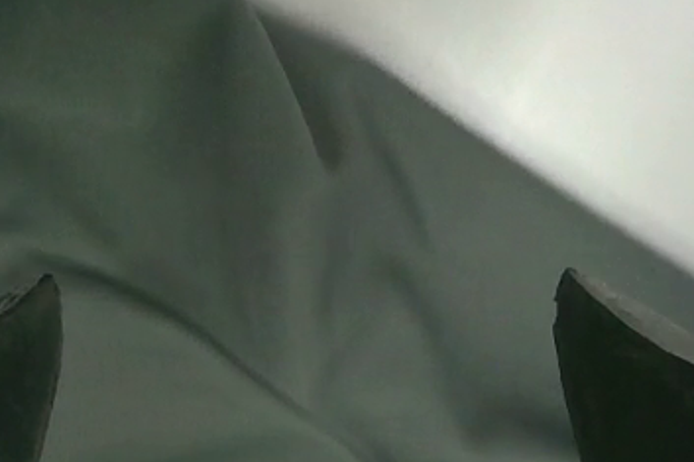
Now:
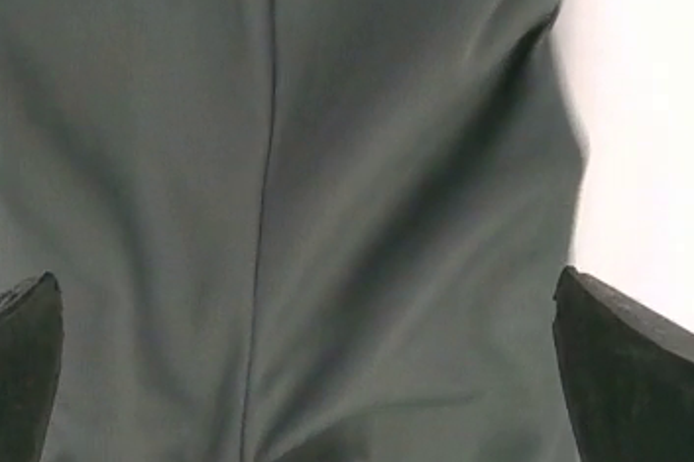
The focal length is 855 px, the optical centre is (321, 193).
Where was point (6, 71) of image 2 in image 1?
out of view
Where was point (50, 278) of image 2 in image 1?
on the gripper
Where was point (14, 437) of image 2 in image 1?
on the gripper
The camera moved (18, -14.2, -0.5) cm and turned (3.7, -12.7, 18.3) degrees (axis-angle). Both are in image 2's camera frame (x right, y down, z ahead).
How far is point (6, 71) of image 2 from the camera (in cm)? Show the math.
Same point in image 1: out of view, so can't triangulate
Depth ~ 21.3 cm
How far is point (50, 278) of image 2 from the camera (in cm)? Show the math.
Same point in image 1: it moves with the camera, so can't triangulate
Depth ~ 14.4 cm
